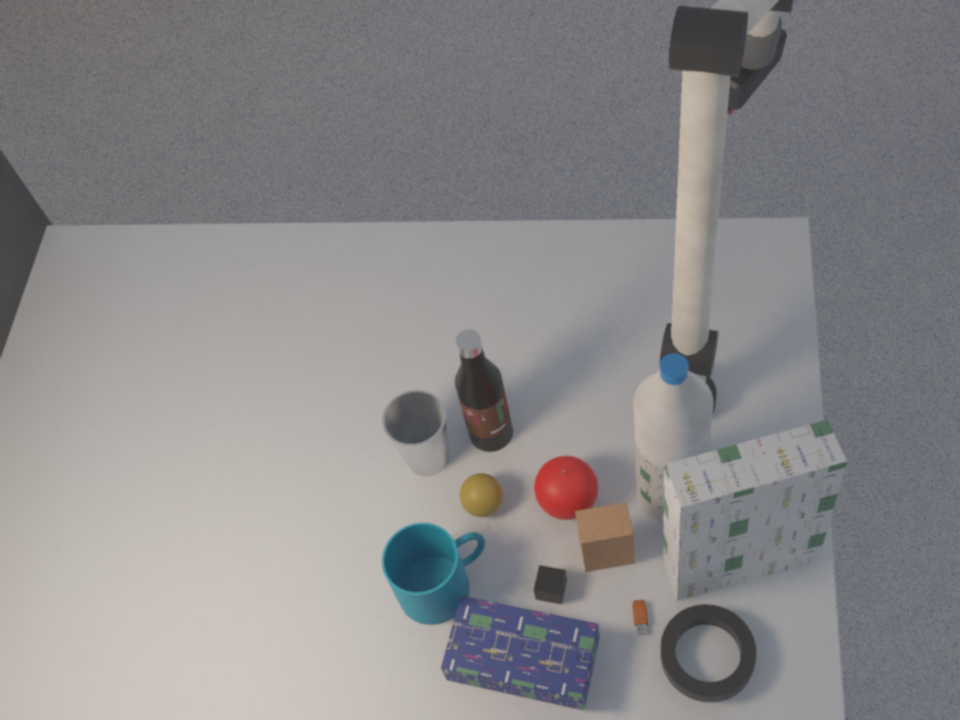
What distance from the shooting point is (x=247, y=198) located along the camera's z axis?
3.02 metres

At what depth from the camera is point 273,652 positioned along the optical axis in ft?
4.83

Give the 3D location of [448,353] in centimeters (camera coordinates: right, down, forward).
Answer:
(-4.4, -0.9, 167.3)

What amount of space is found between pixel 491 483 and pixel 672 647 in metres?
0.30

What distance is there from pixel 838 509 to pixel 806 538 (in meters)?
1.07

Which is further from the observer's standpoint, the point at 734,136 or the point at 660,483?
the point at 734,136

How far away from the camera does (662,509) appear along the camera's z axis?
1463 millimetres

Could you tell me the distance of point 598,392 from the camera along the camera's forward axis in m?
1.61

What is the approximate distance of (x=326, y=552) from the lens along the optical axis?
5.033 feet

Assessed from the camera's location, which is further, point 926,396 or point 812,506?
point 926,396

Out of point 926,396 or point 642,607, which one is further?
point 926,396

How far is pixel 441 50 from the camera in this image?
10.543 ft

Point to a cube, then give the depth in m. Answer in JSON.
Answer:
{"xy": [550, 584], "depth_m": 1.437}

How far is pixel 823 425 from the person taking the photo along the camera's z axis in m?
1.24

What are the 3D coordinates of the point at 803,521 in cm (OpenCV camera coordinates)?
(36.1, 18.0, 132.4)

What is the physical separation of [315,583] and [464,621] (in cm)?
22.0

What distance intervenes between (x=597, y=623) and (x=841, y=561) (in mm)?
1096

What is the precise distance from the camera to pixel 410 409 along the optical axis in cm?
154.3
